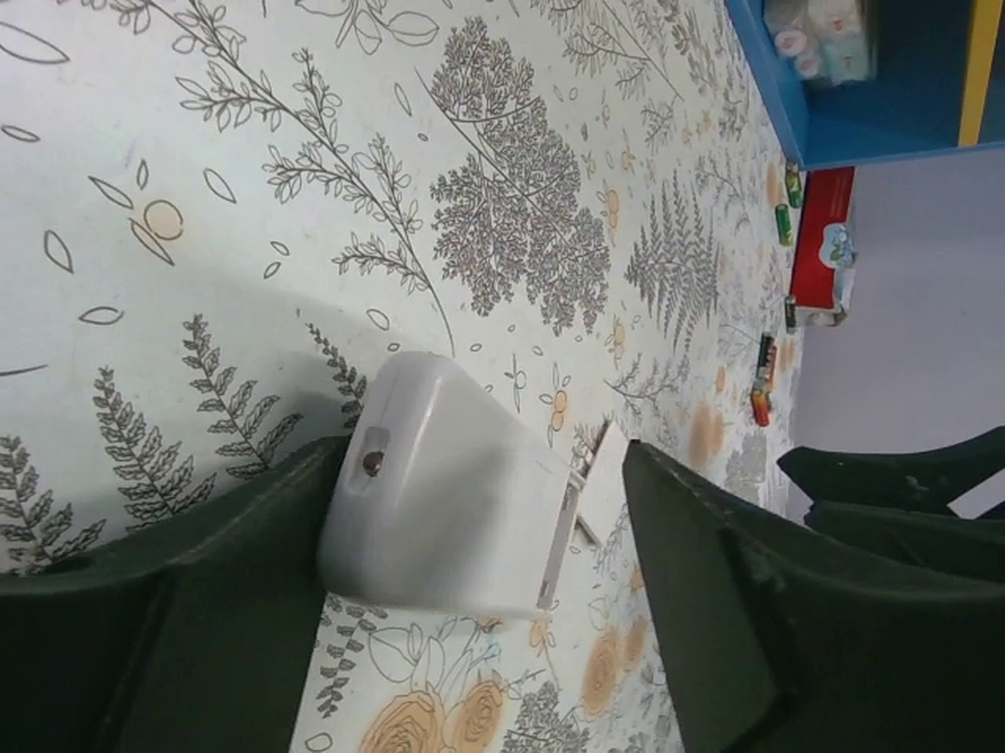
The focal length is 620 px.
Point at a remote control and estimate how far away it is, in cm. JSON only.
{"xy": [457, 509], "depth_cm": 14.1}
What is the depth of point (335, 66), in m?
0.14
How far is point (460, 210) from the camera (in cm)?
18.7
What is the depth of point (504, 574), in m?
0.17
